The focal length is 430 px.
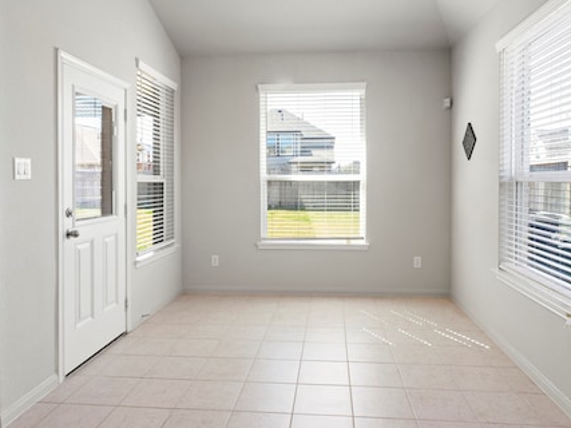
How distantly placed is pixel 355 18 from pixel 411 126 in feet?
4.18

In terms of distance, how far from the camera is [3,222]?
2.32 m

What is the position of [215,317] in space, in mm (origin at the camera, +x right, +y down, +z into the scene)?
(-638, 954, 4112)

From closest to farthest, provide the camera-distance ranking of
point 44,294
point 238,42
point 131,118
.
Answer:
point 44,294, point 131,118, point 238,42

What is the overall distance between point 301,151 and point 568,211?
9.47 ft

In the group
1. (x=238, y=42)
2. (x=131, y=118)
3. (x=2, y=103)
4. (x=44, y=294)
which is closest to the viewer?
(x=2, y=103)

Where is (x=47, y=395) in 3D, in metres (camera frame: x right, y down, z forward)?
(-1.40, 1.06, 2.69)

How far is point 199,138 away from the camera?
484cm

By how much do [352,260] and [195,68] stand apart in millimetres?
2747

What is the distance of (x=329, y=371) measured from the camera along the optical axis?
116 inches

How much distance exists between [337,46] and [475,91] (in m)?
1.54

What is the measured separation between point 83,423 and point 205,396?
0.64 metres

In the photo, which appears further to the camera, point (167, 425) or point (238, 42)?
point (238, 42)

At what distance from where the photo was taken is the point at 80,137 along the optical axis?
3001 millimetres

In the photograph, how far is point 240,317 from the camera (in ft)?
13.4

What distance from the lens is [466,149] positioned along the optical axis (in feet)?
13.1

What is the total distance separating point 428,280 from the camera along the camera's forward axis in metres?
4.69

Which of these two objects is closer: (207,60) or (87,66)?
(87,66)

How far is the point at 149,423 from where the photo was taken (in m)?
2.38

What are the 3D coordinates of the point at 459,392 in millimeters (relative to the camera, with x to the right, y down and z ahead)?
(1048, 1067, 2617)

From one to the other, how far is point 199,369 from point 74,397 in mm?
749

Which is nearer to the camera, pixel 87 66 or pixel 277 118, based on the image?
pixel 87 66

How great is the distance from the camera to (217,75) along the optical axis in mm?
4770
